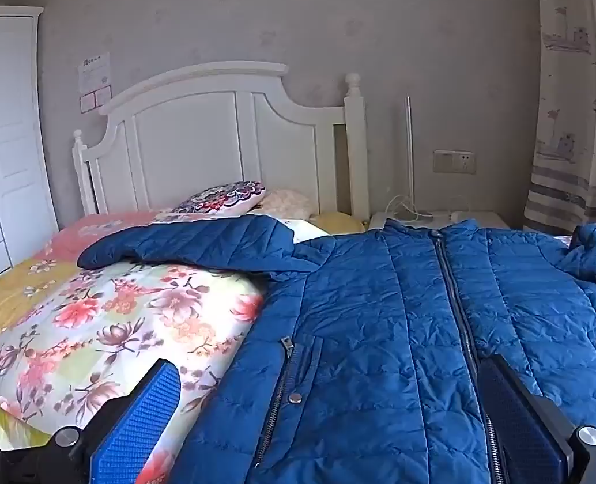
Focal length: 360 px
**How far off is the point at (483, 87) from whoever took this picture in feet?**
3.7

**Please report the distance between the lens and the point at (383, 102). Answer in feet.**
4.1

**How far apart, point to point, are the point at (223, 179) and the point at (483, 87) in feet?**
3.7

